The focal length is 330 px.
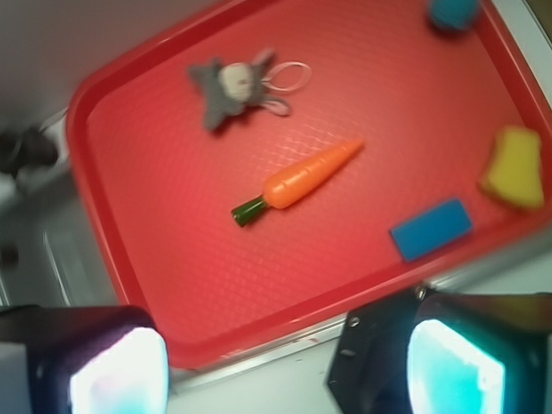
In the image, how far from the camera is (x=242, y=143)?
315 mm

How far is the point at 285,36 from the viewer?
0.312 m

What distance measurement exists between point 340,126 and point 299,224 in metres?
0.096

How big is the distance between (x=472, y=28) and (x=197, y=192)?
29.6 cm

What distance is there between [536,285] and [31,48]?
49.7cm

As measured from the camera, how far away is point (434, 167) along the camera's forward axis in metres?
0.285

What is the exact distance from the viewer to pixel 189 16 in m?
0.317

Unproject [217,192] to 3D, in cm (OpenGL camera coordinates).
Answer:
(-5.6, 1.3, -31.7)

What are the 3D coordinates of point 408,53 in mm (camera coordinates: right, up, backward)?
(120, 139, -292)

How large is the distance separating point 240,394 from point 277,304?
0.095m

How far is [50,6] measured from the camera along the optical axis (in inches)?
10.08

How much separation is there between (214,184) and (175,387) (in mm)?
203

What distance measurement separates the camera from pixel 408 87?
291 mm

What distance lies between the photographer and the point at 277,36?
313 millimetres

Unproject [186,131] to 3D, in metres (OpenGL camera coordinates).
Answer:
(-0.088, 0.074, -0.325)

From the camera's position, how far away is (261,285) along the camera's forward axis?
30.7 centimetres

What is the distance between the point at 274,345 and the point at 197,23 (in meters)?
0.315

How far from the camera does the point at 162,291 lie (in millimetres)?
324
